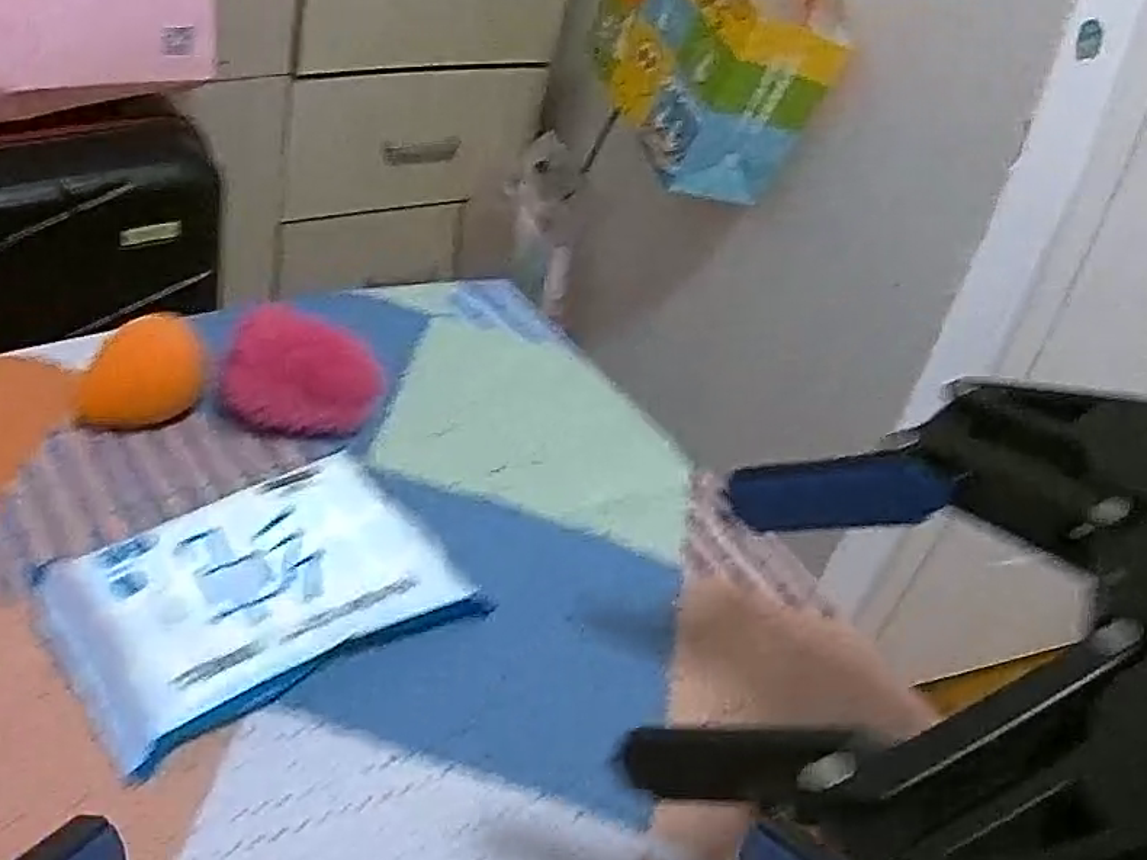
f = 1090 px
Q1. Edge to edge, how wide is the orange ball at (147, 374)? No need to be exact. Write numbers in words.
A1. five centimetres

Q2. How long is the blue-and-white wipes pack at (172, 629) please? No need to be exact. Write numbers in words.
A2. twelve centimetres

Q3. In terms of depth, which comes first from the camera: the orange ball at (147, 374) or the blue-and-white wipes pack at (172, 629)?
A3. the blue-and-white wipes pack

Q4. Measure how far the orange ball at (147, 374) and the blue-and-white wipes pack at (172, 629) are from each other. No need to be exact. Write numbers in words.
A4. twelve centimetres

